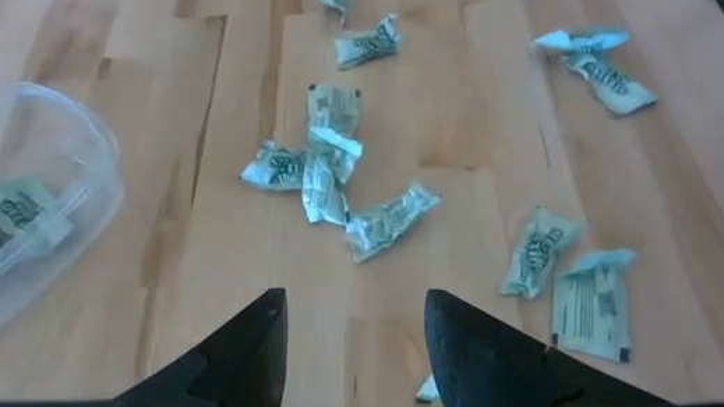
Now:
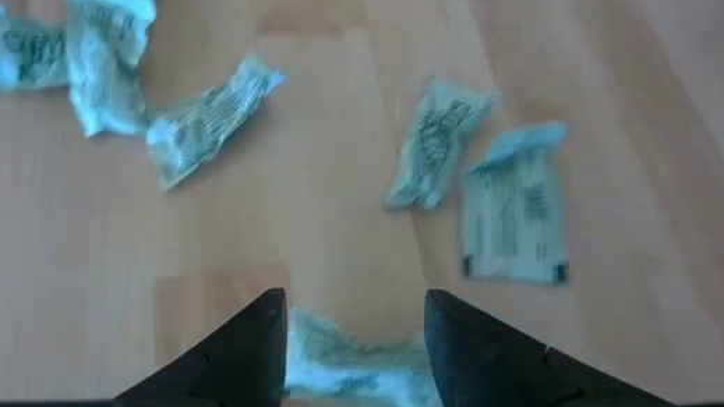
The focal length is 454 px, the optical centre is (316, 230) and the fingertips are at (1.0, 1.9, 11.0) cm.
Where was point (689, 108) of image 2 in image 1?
out of view
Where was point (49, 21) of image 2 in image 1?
[294, 150]
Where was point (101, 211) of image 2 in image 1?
[315, 271]
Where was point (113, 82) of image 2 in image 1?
[331, 192]
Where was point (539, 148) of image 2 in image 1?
[611, 266]
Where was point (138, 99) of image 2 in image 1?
[344, 204]
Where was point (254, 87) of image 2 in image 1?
[420, 204]
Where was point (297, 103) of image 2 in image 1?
[446, 217]
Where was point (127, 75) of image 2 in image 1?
[338, 189]
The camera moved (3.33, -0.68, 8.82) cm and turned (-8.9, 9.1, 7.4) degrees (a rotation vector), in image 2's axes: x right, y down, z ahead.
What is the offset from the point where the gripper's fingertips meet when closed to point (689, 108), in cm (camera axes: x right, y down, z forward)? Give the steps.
Match in image 1: out of view, so can't triangulate
Estimated depth ≈ 17.4 cm
Right of the camera ≈ 14.5 cm
Down from the camera ≈ -4.8 cm
From the fingertips = (right, down, depth) - fingertips = (14.5, -4.8, 17.4) - (1.0, 1.9, 11.0) = (13.5, -6.7, 6.4) cm
Is that point where the fingertips would close? no
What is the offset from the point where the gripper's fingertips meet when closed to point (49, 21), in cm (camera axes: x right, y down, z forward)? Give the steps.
Match in image 1: (294, 150)
Lens distortion: small
Without the rotation = (294, 150) rotated by (8.9, -9.1, -7.4) degrees = (203, 81)
Shift in x = 203 - 49 = 154 px
Pixels from centre = 203 - 316 = -113 px
Depth = (focal length · move right - pixels from centre · move ahead) / shift = (454 · 3.33 - (-113) · 8.82) / 154 = (1511.82 - (-996.66)) / 154 = 2508.48 / 154 = 16.3 cm
Right of the camera = (x - centre x) · depth / focal length = (49 - 316) · 16.3 / 454 = -9.6 cm
Down from the camera = (y - centre y) · depth / focal length = (21 - 230) · 16.3 / 454 = -7.5 cm
From the fingertips = (right, down, depth) - fingertips = (-9.6, -7.5, 16.3) - (1.0, 1.9, 11.0) = (-10.6, -9.4, 5.3) cm
Is that point where the fingertips would close? no
